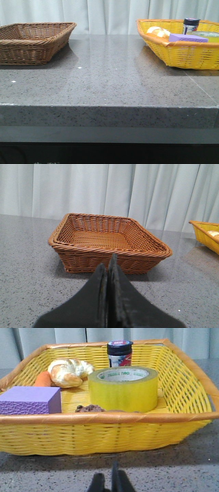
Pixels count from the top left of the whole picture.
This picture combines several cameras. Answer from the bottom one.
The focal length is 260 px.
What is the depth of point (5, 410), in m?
0.28
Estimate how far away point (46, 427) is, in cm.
25.3
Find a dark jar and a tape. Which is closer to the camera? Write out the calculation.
Dark jar: pixel (120, 353), depth ~ 47.9 cm
Tape: pixel (123, 388), depth ~ 36.6 cm
Compare the depths: 36.6 < 47.9
Answer: tape
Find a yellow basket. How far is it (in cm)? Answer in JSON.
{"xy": [97, 435], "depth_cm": 26.5}
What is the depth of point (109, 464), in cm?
28.8
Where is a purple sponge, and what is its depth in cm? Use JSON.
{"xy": [28, 401], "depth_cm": 28.0}
